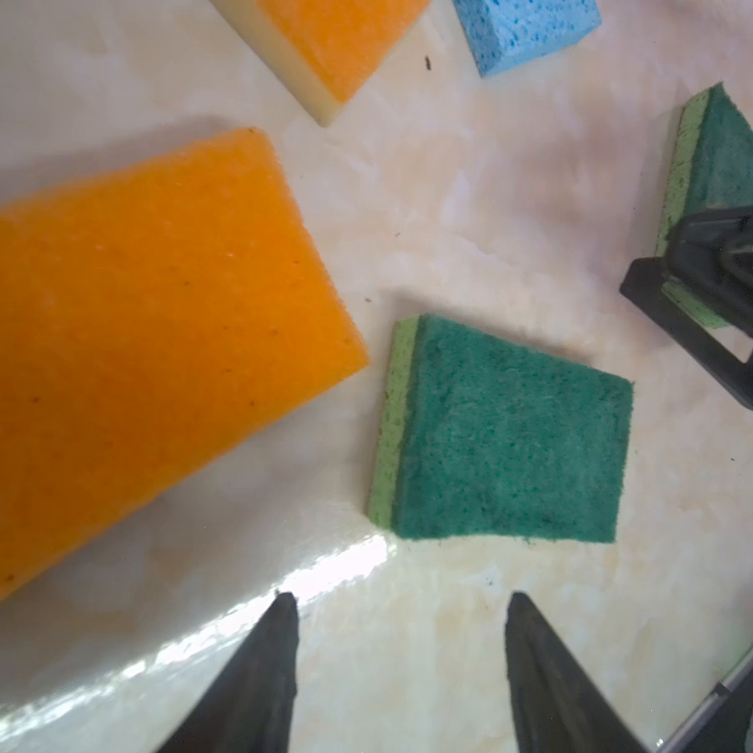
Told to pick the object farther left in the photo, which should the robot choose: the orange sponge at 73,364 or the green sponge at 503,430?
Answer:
the orange sponge
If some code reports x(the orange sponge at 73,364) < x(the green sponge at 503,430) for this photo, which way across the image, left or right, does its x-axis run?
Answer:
right
